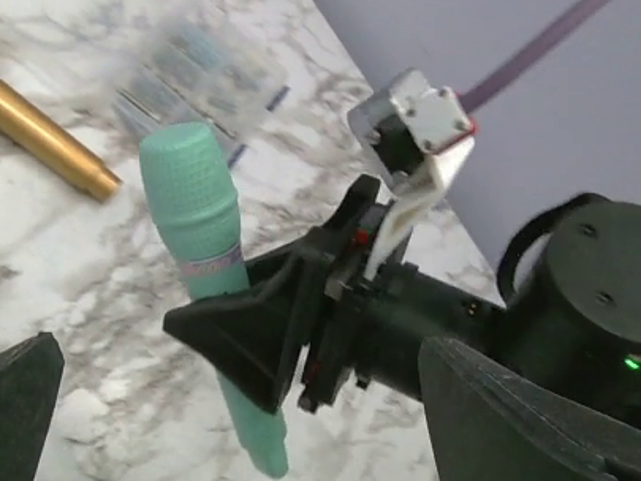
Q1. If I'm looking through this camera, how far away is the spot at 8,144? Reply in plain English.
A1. The distance between the lens and the spot at 8,144 is 50.2 cm.

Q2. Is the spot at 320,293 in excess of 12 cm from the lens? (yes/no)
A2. Yes.

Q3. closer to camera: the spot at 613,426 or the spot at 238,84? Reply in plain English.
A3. The spot at 613,426 and the spot at 238,84 differ in depth, and the closer of them is the spot at 613,426.

